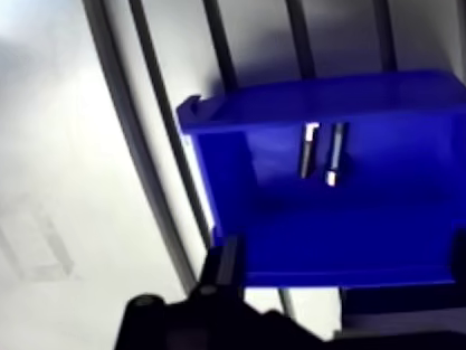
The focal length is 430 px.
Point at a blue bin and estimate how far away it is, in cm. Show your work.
Pixel: (359, 234)
Edge pixels: (335, 78), (351, 287)
Apparent size = sqrt((351 - 335)**2 + (287 - 78)**2) = 210 px
Real size ~ 11.9 cm
Depth = focal length * real size / apparent size = 430 * 11.9 / 210 = 24.4 cm
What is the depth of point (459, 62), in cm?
23.1
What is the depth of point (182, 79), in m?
0.270
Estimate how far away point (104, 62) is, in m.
0.261
